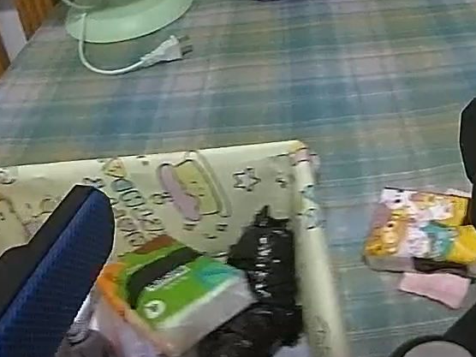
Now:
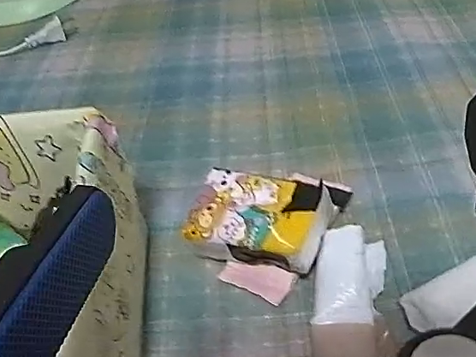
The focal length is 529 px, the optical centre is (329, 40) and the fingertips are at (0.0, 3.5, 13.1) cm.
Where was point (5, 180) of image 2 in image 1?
[192, 211]
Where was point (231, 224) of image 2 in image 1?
[415, 239]
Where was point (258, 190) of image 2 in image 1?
[432, 206]
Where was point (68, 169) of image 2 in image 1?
[267, 199]
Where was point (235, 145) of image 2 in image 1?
[384, 163]
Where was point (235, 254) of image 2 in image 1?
[418, 266]
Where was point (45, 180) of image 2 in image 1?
[238, 209]
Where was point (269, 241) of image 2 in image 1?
[453, 253]
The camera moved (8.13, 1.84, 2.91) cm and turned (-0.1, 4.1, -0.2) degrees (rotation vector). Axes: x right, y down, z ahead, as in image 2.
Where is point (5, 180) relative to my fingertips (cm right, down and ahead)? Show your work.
Match in image 1: (192, 211)
Lens distortion: too large to triangulate
Depth ≈ 24.3 cm
Right of the camera ≈ -17.7 cm
Down from the camera ≈ 7.7 cm
Offset = (right, down, depth) − fingertips = (-17.7, 7.7, 24.3) − (0.0, 3.5, 13.1) = (-17.7, 4.2, 11.2) cm
Between the fingers? no
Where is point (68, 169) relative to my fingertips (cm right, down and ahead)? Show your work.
Match in image 1: (267, 199)
Lens distortion: too large to triangulate
Depth ≈ 24.8 cm
Right of the camera ≈ -13.7 cm
Down from the camera ≈ 6.8 cm
Offset = (right, down, depth) − fingertips = (-13.7, 6.8, 24.8) − (0.0, 3.5, 13.1) = (-13.7, 3.3, 11.7) cm
Between the fingers? no
